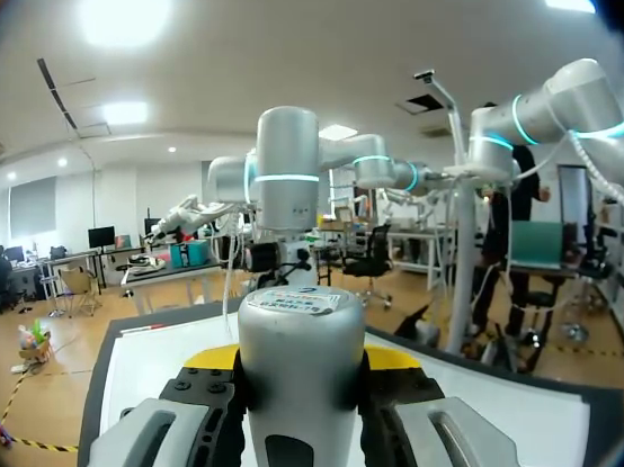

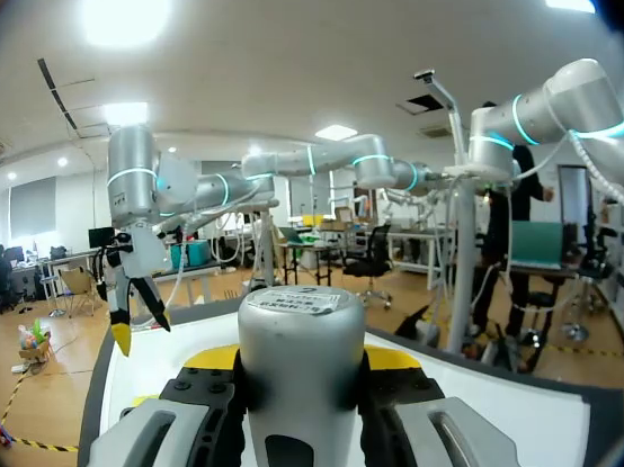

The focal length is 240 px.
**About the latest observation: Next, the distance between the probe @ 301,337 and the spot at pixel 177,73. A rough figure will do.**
2.8 m

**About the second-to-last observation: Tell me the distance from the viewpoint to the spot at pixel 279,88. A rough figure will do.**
2.5 m, roughly.

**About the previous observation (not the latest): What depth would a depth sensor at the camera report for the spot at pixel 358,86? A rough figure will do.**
Close to 2.5 m.

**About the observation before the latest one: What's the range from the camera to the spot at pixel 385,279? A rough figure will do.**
Close to 3.5 m.

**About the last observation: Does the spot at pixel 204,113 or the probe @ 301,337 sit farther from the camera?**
Probably the spot at pixel 204,113.

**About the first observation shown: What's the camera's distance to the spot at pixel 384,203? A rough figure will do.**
It's about 3.9 m away.

